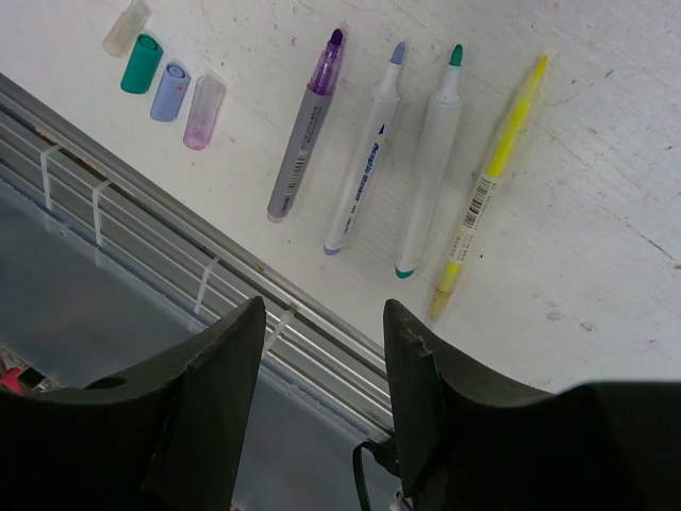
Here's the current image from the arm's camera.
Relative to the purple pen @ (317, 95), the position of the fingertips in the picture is lower.
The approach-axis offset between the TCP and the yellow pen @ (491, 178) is 52 millimeters.
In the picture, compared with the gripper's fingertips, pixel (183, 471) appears lower.
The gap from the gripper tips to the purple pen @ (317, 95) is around 92 millimeters.
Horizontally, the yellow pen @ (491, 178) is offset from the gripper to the right.
